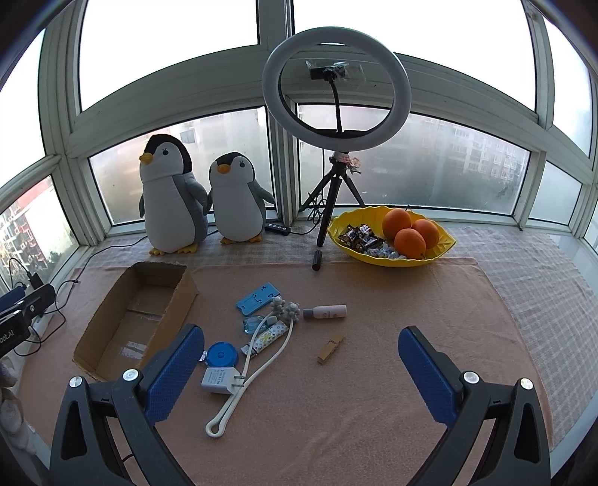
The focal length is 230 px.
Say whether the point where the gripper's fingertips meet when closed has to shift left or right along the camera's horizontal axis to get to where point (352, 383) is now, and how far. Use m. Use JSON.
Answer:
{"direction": "right", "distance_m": 0.072}

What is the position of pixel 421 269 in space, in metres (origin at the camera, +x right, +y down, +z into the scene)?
(0.266, 0.019, 0.462)

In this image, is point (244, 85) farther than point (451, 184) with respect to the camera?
No

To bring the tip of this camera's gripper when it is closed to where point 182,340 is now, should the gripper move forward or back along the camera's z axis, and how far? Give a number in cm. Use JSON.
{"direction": "back", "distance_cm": 4.1}

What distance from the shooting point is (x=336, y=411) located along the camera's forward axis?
25.8 centimetres

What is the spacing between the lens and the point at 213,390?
0.866 feet

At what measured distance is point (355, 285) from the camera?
1.433 feet

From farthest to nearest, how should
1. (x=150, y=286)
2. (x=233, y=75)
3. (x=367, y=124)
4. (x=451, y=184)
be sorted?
(x=451, y=184), (x=367, y=124), (x=150, y=286), (x=233, y=75)

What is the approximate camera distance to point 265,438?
0.230 metres

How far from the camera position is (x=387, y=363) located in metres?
0.307

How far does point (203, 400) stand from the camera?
267 millimetres

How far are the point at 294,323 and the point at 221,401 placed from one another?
0.571 ft

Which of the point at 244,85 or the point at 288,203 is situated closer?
the point at 244,85

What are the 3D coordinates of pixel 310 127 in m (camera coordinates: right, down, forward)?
(0.021, -0.264, 0.406)

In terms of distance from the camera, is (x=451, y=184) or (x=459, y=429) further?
(x=451, y=184)

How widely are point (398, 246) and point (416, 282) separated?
0.085m

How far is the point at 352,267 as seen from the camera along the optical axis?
0.475m

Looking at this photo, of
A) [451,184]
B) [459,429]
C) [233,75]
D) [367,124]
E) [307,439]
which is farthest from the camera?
[451,184]

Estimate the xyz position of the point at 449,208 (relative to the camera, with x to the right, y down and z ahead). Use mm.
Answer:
(492, -172, 634)

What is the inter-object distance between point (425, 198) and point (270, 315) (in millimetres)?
571

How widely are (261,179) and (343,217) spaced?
0.786 feet

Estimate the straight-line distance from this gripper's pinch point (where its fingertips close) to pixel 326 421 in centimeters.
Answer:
21.2

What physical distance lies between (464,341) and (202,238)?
2.038 feet

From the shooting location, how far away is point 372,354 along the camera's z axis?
321 millimetres

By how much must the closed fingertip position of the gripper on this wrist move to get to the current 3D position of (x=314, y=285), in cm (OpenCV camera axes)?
(2.6, 1.1, 31.2)

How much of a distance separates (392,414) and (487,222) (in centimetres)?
74.5

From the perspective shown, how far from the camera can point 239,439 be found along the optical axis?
0.744 ft
